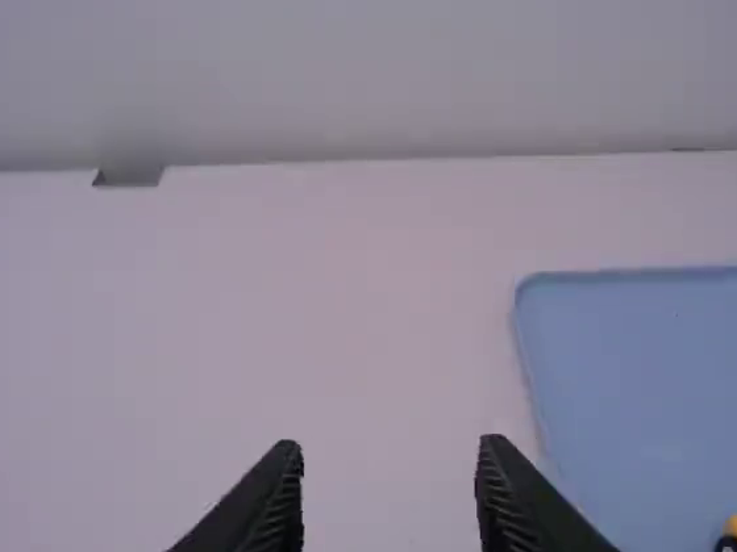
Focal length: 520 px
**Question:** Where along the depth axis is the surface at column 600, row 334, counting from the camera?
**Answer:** about 37.3 centimetres

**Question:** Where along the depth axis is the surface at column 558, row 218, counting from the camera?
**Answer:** about 46.3 centimetres

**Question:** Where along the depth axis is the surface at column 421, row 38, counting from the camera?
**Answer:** about 46.1 centimetres

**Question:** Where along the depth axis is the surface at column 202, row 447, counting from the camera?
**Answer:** about 33.1 centimetres

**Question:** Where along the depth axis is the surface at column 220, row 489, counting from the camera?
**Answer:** about 31.3 centimetres

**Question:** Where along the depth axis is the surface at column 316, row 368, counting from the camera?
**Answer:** about 36.7 centimetres

